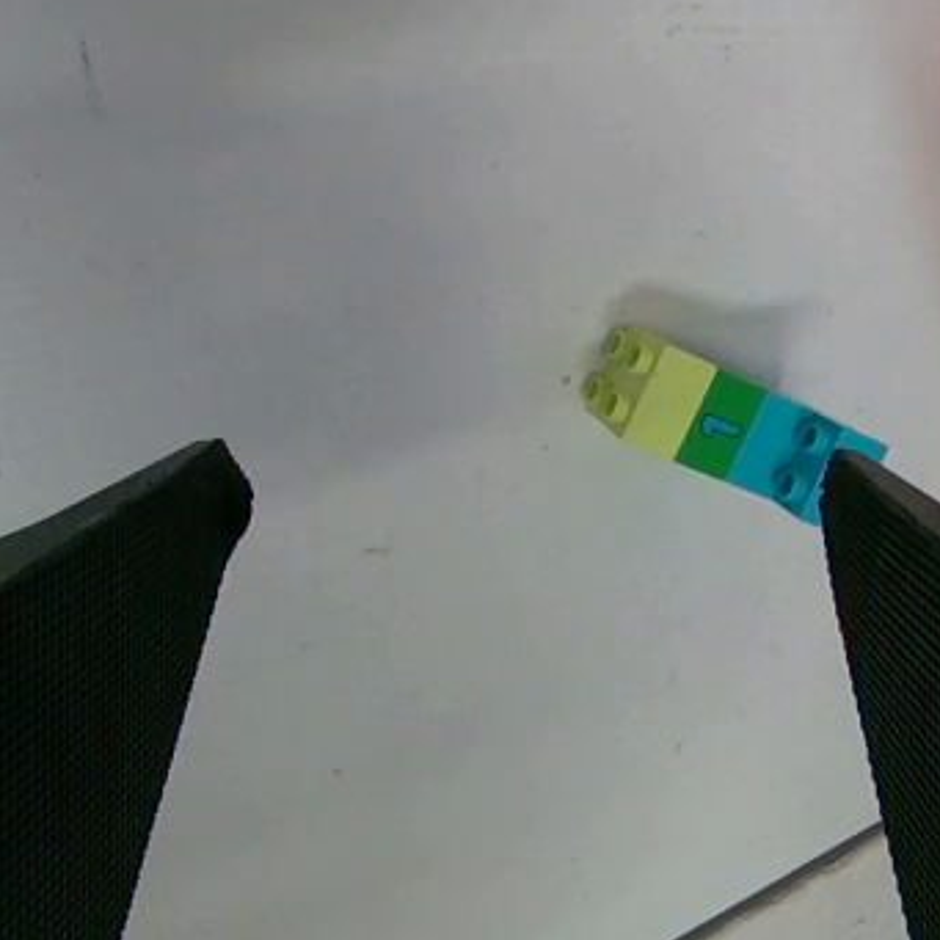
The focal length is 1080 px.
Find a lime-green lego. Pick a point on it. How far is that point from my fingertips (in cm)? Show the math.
Where the fingertips would meet: at (523, 463), depth ≈ 14.9 cm
Lime-green lego: at (646, 390), depth ≈ 31.7 cm
Ahead = object depth - fingertip depth = 31.7 - 14.9 = 16.8 cm
Right of the fingertips ≈ 2.9 cm
Down from the fingertips ≈ -0.2 cm
Distance = sqrt(ahead^2 + right^2 + down^2) = sqrt(16.8^2 + 2.9^2 + (-0.2)^2) = 17.0 cm
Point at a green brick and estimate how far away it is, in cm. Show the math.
Location: (726, 412)
Edge pixels: (698, 471), (743, 379)
Size in the image = sqrt((743 - 698)^2 + (471 - 379)^2) = 102 px
Physical size ≈ 3.1 cm
Distance from the camera = focal length * physical size / size in the image = 1080 * 3.1 / 102 = 32.8 cm
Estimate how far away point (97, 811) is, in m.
0.107
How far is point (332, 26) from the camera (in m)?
0.266
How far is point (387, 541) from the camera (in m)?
0.321
